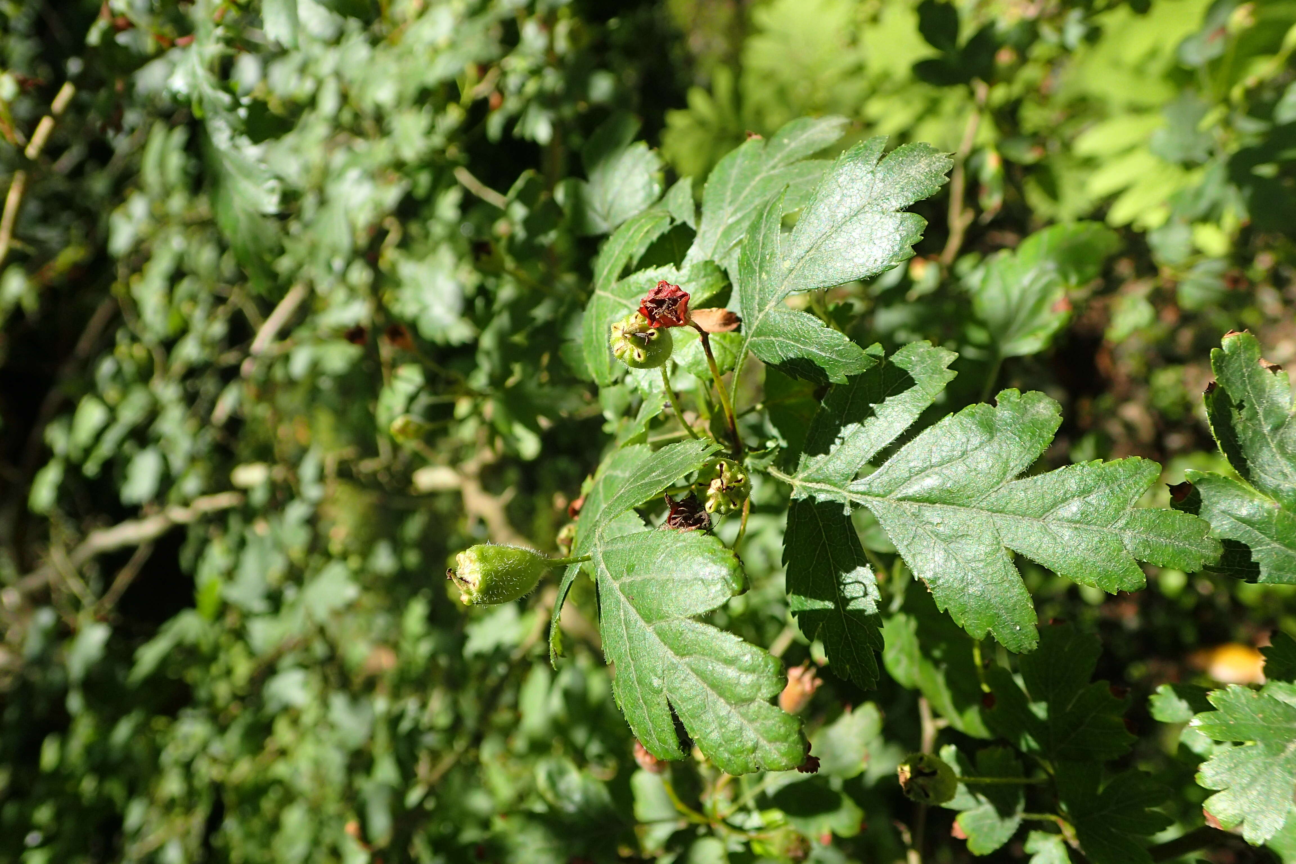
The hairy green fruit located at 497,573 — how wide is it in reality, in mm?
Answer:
7 millimeters
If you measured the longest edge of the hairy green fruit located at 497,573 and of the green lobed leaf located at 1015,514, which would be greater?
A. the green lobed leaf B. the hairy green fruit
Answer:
A
